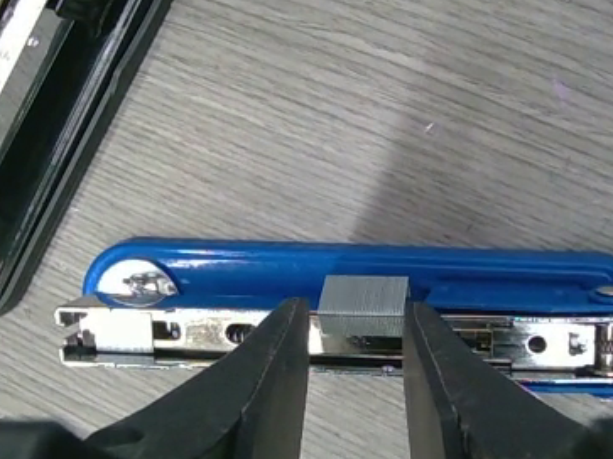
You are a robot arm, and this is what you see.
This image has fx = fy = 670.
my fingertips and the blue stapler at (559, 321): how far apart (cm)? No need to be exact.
5
